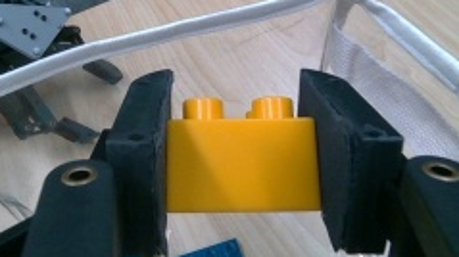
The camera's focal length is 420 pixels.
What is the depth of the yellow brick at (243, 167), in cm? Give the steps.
Actual size ~ 2.0 cm
Edge pixels: (243, 117), (243, 211)
Size in the image = 211 - 117 = 94 px
Depth = focal length * actual size / size in the image = 420 * 2.0 / 94 = 8.9 cm
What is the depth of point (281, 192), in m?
0.09
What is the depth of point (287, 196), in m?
0.09
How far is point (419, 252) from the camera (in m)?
0.07
